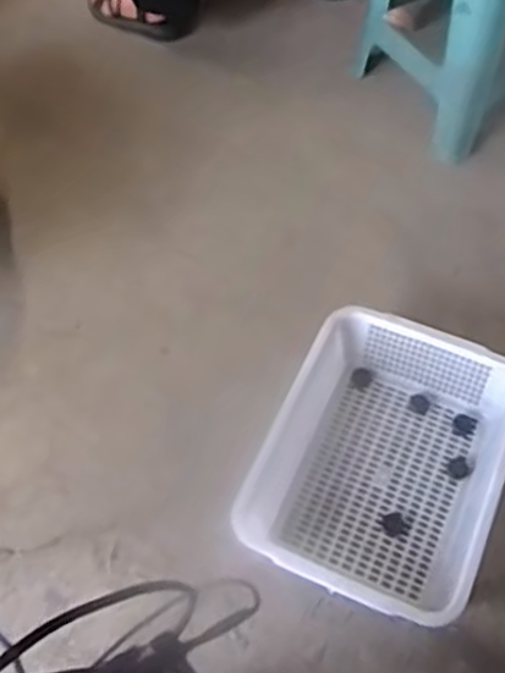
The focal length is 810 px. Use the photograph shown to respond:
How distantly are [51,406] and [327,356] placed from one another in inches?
18.64

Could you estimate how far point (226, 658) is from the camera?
115.5 cm

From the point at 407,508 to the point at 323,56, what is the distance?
1016mm

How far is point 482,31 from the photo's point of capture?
141.2 centimetres

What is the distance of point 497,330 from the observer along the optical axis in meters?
1.409

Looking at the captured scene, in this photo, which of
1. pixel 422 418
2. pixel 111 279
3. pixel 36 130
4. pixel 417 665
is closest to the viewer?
pixel 417 665

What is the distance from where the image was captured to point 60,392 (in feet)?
4.608

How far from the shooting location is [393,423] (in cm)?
132.4

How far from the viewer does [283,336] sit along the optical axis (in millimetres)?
1414

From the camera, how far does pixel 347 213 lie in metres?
1.532

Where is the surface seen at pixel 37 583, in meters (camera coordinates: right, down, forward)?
(-0.312, 0.358, 1.232)

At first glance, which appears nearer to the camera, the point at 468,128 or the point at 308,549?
the point at 308,549

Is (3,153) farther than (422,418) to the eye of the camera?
Yes

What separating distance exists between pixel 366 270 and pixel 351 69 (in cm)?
49.9

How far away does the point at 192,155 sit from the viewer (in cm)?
166.2

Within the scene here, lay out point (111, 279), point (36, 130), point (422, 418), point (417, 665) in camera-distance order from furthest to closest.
point (36, 130) > point (111, 279) > point (422, 418) > point (417, 665)

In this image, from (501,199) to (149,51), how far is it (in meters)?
0.869

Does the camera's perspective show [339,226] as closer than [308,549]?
No

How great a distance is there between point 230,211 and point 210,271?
0.143 metres

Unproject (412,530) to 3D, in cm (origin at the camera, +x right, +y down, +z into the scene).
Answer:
(24.5, 29.5, 124.7)

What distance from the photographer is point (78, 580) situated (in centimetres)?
122.9

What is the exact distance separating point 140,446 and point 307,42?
100.8cm

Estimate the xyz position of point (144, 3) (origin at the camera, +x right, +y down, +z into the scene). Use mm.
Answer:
(-242, -755, 1818)
